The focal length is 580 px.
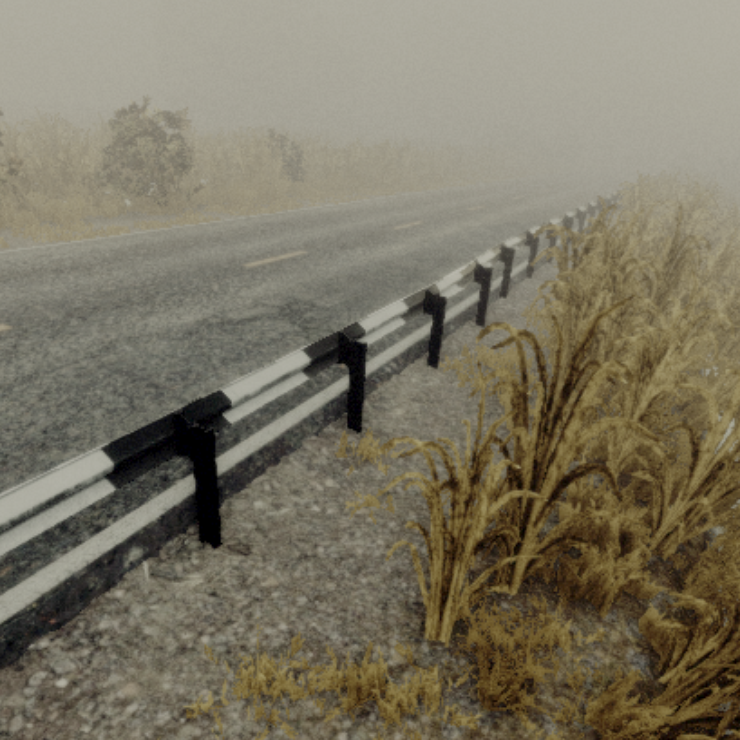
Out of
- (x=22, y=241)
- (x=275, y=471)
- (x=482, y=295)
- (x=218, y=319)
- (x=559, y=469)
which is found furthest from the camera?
(x=22, y=241)

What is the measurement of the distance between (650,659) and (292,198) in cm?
1951

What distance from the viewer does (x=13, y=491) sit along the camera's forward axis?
2.96m

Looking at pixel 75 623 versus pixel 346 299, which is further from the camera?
pixel 346 299

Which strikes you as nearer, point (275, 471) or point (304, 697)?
point (304, 697)

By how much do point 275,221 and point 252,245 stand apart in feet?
10.8

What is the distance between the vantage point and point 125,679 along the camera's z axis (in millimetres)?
3022

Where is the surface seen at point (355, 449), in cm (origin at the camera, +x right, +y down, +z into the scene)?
(-12, 75, 532)

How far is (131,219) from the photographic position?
14791 mm

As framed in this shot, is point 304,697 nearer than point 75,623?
Yes

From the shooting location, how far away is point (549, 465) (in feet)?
11.2

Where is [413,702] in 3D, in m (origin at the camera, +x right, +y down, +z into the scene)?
(0.23, 1.71, 2.83)

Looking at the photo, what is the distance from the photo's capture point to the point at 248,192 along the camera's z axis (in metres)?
18.5

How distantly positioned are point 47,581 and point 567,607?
10.5 ft

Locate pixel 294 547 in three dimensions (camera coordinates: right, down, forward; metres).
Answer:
(-0.53, 1.26, 4.05)

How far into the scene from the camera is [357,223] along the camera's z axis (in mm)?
15424

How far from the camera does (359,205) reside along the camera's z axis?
63.0ft

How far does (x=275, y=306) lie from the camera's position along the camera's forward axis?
834 centimetres

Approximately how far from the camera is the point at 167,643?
325 centimetres

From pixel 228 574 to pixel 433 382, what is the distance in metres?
3.72

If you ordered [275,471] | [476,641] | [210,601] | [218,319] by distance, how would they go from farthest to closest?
[218,319] → [275,471] → [210,601] → [476,641]

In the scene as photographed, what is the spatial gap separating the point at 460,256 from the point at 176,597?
34.7 feet
